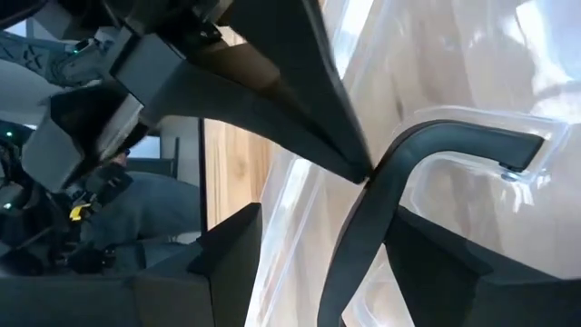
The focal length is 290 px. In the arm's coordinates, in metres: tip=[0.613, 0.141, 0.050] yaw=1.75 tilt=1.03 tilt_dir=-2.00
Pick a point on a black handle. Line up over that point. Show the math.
Black handle: at (509, 146)
Spot straight below the gripper: (406, 213)
Offset right in the picture: about 0.053 m
Offset up in the picture: about 0.019 m
Picture right, in the arm's axes = (cos(yaw), sin(yaw)) = (cos(1.75), sin(1.75)) = (-0.178, 0.984)
Picture up, in the arm's axes = (-sin(yaw), cos(yaw)) = (-0.984, -0.178)
Move = offset right * picture right + offset up * picture up = 0.053 * (-0.178, 0.984) + 0.019 * (-0.984, -0.178) = (-0.028, 0.049) m
Goal = tip + move = (0.613, 0.141) + (-0.028, 0.049) = (0.585, 0.190) m
Distance to move = sqrt((-0.028)^2 + 0.049^2) = 0.056 m
Lined up already (within 0.02 m)? 0.056 >= 0.02, so no
